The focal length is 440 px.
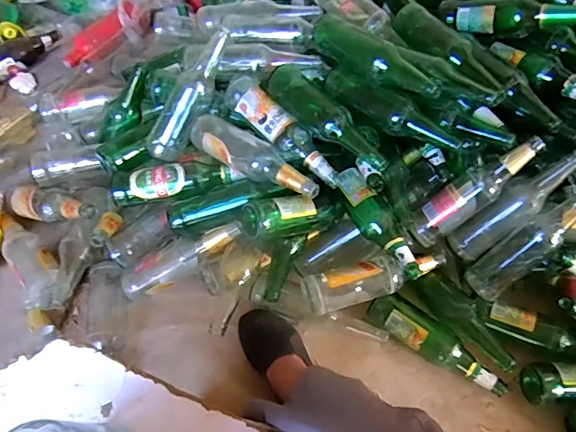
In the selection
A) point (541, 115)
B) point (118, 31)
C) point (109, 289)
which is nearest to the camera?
point (541, 115)

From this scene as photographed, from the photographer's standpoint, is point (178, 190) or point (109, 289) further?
point (109, 289)

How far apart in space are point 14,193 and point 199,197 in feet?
1.253

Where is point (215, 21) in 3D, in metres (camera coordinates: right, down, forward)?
(-0.142, -0.383, 0.886)

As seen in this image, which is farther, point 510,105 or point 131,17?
point 131,17

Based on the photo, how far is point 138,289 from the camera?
0.829 m

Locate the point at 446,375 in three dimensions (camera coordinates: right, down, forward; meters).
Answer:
(0.279, 0.280, 0.756)

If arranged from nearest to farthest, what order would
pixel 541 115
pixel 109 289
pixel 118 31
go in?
pixel 541 115 < pixel 109 289 < pixel 118 31

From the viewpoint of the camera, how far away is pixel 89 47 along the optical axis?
1.148 m

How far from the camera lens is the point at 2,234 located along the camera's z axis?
886mm

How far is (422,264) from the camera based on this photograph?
769mm

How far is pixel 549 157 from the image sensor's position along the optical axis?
79.4cm

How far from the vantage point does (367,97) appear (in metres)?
0.753

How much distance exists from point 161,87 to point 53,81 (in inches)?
15.66

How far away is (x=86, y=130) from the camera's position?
1010 mm

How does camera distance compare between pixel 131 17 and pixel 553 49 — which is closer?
pixel 553 49

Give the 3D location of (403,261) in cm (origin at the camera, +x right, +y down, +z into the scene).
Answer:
(18.6, 7.3, 70.1)

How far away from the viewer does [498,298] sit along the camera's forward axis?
76.0 centimetres

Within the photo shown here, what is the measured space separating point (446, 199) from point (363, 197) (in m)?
0.143

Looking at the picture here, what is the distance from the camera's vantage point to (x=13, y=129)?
1.084m

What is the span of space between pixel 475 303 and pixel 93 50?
3.486ft

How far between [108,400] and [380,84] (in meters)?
0.595

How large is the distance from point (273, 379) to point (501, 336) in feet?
1.307
